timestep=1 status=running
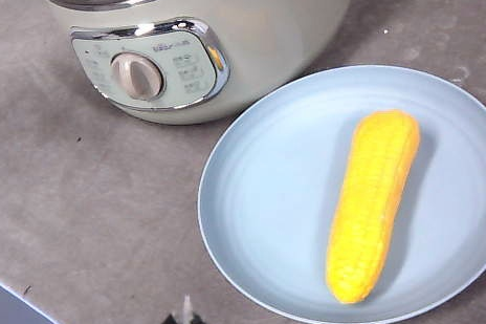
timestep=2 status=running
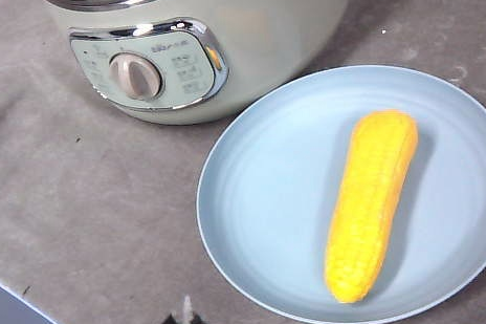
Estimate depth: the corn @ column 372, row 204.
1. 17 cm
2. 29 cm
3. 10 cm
2.

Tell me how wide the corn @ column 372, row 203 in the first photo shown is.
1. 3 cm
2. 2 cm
1.

